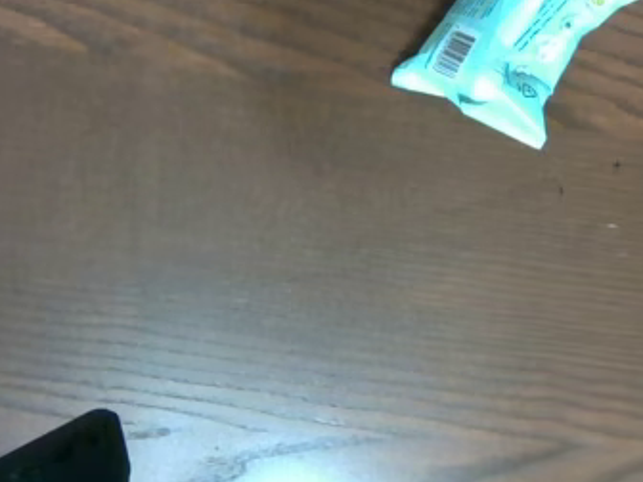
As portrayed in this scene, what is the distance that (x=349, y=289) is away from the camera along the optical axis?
0.331 m

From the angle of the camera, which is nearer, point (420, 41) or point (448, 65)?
point (448, 65)

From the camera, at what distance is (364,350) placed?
332 mm

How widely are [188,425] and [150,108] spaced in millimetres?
160

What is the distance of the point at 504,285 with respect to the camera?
33.6 centimetres

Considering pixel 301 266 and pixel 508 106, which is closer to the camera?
pixel 508 106

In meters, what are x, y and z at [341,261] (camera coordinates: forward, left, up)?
(0.331, -0.012, -0.010)

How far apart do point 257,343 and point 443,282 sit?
0.103 metres

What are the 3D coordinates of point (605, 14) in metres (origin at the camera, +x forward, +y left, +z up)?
(0.303, -0.148, 0.119)

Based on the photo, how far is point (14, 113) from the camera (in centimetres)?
32.2

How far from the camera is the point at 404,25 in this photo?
1.085ft

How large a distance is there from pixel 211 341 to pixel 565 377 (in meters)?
0.195

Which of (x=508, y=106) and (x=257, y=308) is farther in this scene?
(x=257, y=308)

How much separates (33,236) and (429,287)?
19.8 centimetres

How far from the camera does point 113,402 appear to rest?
326 mm

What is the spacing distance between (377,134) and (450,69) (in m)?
0.053

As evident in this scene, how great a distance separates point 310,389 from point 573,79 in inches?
8.87

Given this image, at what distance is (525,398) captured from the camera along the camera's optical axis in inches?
13.27

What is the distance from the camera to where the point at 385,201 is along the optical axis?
0.332m

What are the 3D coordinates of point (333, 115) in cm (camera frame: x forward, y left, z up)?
(32.9, -0.8, 6.6)

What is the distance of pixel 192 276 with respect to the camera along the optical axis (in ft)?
1.072
